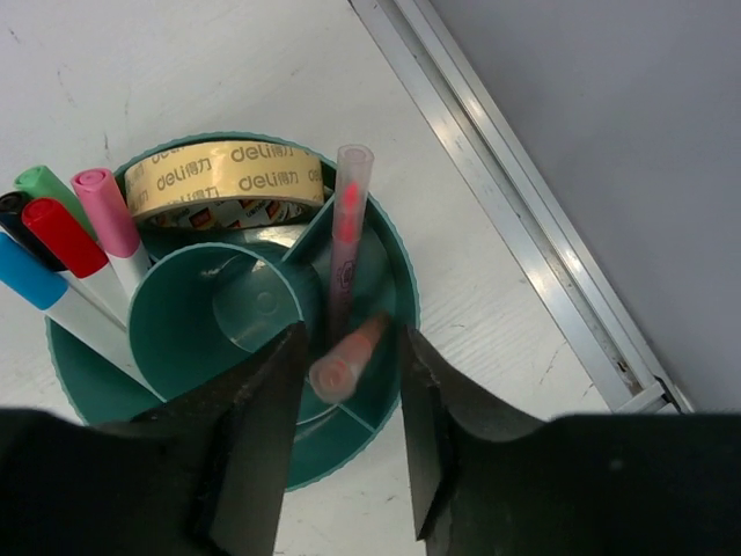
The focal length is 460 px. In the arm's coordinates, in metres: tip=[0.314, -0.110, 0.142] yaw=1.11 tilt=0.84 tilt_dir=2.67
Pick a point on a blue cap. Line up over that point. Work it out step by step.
Blue cap: at (24, 275)
Going straight down, the gripper lands at: (357, 307)
Error right in the picture ≈ -0.113 m
Error up in the picture ≈ 0.019 m
Picture right, in the arm's axes = (cos(yaw), sin(yaw)) = (cos(1.11), sin(1.11)) = (0.445, 0.896)
Picture up, in the arm's axes = (-sin(yaw), cos(yaw)) = (-0.896, 0.445)
Move = error right × picture right + error up × picture up = -0.113 × (0.445, 0.896) + 0.019 × (-0.896, 0.445) = (-0.067, -0.093) m
Goal = tip + move = (0.314, -0.110) + (-0.067, -0.093) = (0.247, -0.203) m
Distance to move = √((-0.067)² + (-0.093)²) = 0.115 m
Lined up before the move (within 0.02 m)? 0.115 ≥ 0.02, so no
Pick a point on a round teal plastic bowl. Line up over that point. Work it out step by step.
Round teal plastic bowl: at (332, 433)
Going straight down, the gripper lands at: (357, 307)
Error right in the picture ≈ -0.010 m
Error up in the picture ≈ -0.053 m
Picture right, in the arm's axes = (cos(yaw), sin(yaw)) = (cos(1.11), sin(1.11)) = (0.445, 0.896)
Picture up, in the arm's axes = (-sin(yaw), cos(yaw)) = (-0.896, 0.445)
Move = error right × picture right + error up × picture up = -0.010 × (0.445, 0.896) + (-0.053) × (-0.896, 0.445) = (0.043, -0.033) m
Goal = tip + move = (0.314, -0.110) + (0.043, -0.033) = (0.357, -0.143) m
Distance to move = √(0.043² + (-0.033)²) = 0.054 m
Lined up before the move (within 0.02 m)? 0.054 ≥ 0.02, so no
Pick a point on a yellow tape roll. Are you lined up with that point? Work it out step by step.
Yellow tape roll: at (227, 184)
Going straight down, the gripper lands at: (357, 307)
Error right in the picture ≈ -0.040 m
Error up in the picture ≈ 0.049 m
Picture right, in the arm's axes = (cos(yaw), sin(yaw)) = (cos(1.11), sin(1.11)) = (0.445, 0.896)
Picture up, in the arm's axes = (-sin(yaw), cos(yaw)) = (-0.896, 0.445)
Move = error right × picture right + error up × picture up = -0.040 × (0.445, 0.896) + 0.049 × (-0.896, 0.445) = (-0.062, -0.014) m
Goal = tip + move = (0.314, -0.110) + (-0.062, -0.014) = (0.252, -0.124) m
Distance to move = √((-0.062)² + (-0.014)²) = 0.064 m
Lined up (within 0.02 m)? 0.064 ≥ 0.02, so no
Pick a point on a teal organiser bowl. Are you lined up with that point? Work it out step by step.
Teal organiser bowl: at (101, 390)
Going straight down, the gripper lands at: (357, 307)
Error right in the picture ≈ -0.110 m
Error up in the picture ≈ -0.032 m
Picture right, in the arm's axes = (cos(yaw), sin(yaw)) = (cos(1.11), sin(1.11)) = (0.445, 0.896)
Picture up, in the arm's axes = (-sin(yaw), cos(yaw)) = (-0.896, 0.445)
Move = error right × picture right + error up × picture up = -0.110 × (0.445, 0.896) + (-0.032) × (-0.896, 0.445) = (-0.020, -0.113) m
Goal = tip + move = (0.314, -0.110) + (-0.020, -0.113) = (0.294, -0.223) m
Distance to move = √((-0.020)² + (-0.113)²) = 0.115 m
Lined up (within 0.02 m)? 0.115 ≥ 0.02, so no
